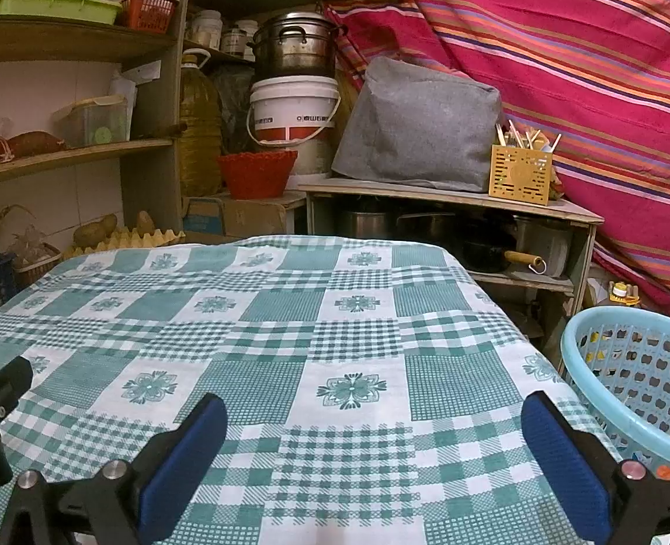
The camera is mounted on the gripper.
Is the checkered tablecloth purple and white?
No, the checkered tablecloth is green and white.
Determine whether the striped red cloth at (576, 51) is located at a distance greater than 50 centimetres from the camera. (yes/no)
yes
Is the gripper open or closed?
The gripper is open.
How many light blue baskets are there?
There is one light blue basket.
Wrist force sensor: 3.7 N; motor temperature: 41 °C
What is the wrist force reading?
The wrist force reading is 3.7 N.
